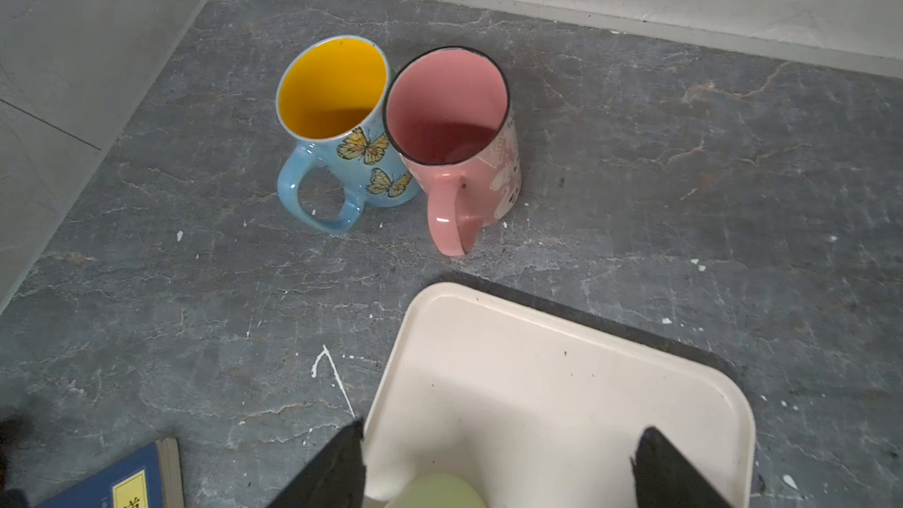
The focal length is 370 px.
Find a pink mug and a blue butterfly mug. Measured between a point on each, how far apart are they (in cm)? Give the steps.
Pink mug: at (447, 116), depth ≈ 30.1 cm
Blue butterfly mug: at (336, 79), depth ≈ 30.1 cm
Offset in the image plane ≈ 9.3 cm
Depth offset = 30.1 − 30.1 = 0.0 cm
Distance = √(offset in the image plane² + depth offset²) = √(9.3² + 0.0²) = 9.3 cm
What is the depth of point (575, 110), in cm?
36.8
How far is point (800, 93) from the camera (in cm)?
34.6
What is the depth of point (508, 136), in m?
0.247
